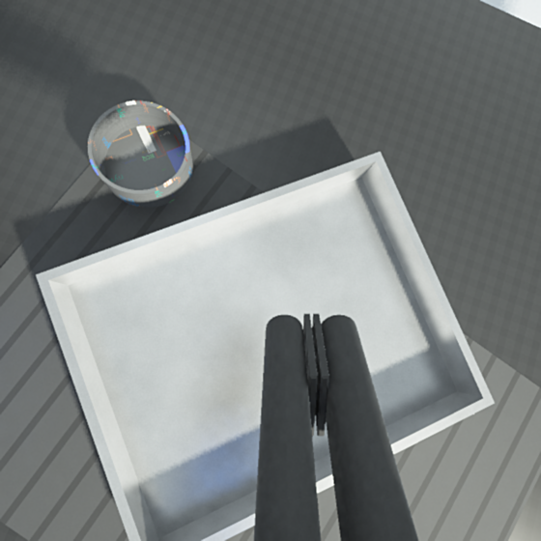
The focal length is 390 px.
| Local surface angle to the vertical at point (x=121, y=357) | 90 degrees |
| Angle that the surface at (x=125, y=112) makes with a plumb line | 0 degrees |
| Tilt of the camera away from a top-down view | 11 degrees |
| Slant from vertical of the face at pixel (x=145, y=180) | 90 degrees |
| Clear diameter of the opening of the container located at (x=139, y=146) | 6 centimeters |
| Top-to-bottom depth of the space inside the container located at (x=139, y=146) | 3 centimeters |
